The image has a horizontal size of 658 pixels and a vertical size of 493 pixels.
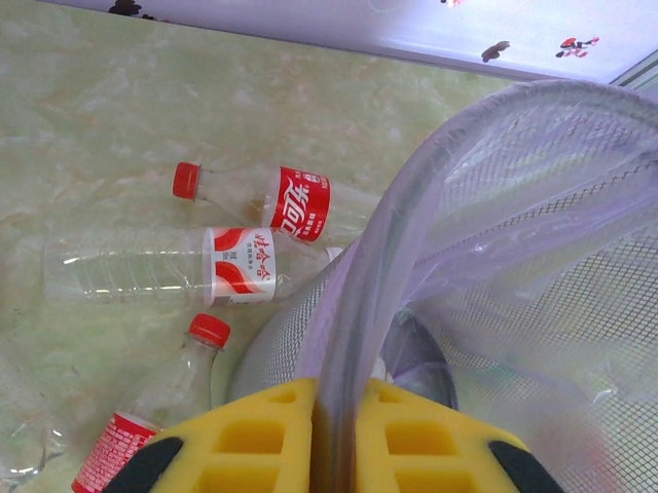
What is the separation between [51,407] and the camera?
0.931 ft

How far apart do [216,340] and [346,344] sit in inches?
9.75

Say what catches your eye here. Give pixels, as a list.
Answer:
- bin [494, 258]

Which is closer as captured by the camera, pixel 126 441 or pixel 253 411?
pixel 253 411

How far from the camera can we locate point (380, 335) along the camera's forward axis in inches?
3.34

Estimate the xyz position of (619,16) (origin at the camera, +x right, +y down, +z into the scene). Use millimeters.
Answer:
(410, -324, 567)

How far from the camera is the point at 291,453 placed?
0.200ft

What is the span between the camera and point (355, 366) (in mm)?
78

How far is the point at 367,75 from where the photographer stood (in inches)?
19.90

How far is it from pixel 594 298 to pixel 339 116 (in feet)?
1.079

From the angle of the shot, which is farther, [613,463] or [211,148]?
[211,148]

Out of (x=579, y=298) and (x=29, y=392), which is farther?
(x=29, y=392)

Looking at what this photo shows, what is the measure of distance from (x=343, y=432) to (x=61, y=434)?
11.80 inches

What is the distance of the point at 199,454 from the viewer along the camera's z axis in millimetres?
61

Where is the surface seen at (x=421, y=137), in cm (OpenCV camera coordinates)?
(11.5, -13.7, 50.5)

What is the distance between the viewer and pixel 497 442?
0.064m

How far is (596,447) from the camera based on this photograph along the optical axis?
0.795 ft

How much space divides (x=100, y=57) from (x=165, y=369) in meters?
0.299
